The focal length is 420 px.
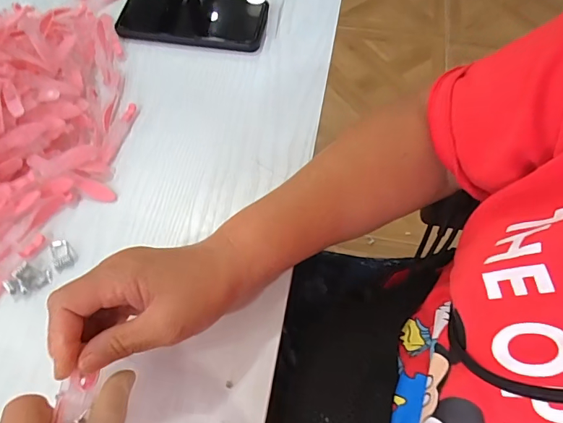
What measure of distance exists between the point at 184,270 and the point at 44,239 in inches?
6.42

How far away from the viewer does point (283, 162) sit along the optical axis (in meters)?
0.386

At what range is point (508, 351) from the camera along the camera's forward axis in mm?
223

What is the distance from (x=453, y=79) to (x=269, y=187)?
0.549 feet

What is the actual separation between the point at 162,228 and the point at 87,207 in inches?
2.74

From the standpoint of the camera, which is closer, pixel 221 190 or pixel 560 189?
pixel 560 189

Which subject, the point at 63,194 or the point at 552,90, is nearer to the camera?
the point at 552,90

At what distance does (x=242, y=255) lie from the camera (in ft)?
0.898

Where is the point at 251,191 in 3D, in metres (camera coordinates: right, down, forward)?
(-0.027, -0.018, 0.370)

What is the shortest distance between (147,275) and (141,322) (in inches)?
1.11

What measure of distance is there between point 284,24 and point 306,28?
0.97 inches

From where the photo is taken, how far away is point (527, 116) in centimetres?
24.1

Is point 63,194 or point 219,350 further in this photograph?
point 63,194

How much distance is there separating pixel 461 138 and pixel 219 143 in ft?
0.677

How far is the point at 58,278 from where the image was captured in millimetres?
333

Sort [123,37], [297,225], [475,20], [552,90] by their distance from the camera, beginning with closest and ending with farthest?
1. [552,90]
2. [297,225]
3. [123,37]
4. [475,20]

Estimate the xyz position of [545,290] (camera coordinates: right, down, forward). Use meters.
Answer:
(0.133, 0.040, 0.217)

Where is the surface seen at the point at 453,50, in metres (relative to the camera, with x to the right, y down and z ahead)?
(0.559, -0.523, 1.390)

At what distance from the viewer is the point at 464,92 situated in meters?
0.293

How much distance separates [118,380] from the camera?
255mm

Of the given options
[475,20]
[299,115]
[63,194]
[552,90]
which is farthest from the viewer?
[475,20]

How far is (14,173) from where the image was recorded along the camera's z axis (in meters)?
0.360

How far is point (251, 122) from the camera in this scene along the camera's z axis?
40.2 cm
